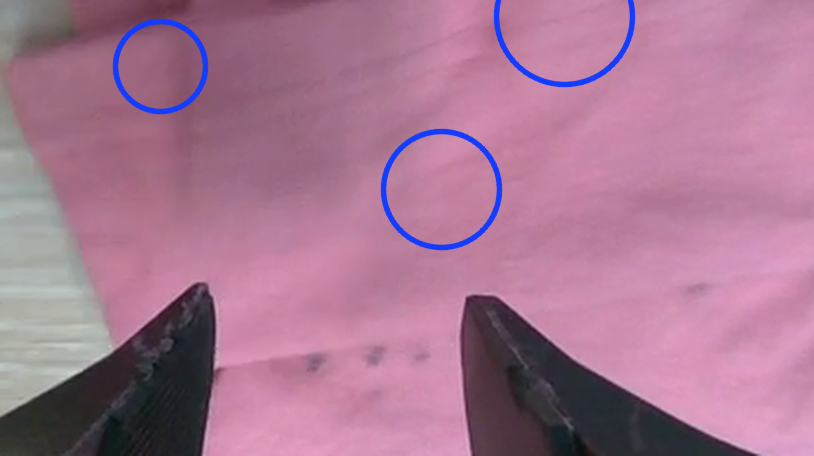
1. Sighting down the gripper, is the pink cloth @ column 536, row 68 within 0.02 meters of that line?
nope
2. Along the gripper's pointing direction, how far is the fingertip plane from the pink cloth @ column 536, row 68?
0.064 meters
